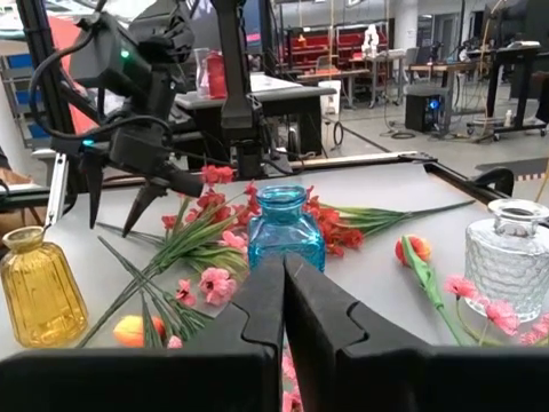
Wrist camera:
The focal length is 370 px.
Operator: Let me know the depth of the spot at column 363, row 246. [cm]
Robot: approximately 49 centimeters
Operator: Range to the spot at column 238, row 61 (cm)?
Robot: approximately 65 centimeters
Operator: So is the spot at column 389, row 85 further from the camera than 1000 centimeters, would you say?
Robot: no
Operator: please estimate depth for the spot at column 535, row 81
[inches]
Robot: approximately 190 inches
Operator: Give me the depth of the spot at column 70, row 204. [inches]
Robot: approximately 28 inches
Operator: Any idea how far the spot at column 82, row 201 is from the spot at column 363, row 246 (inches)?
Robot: approximately 22 inches
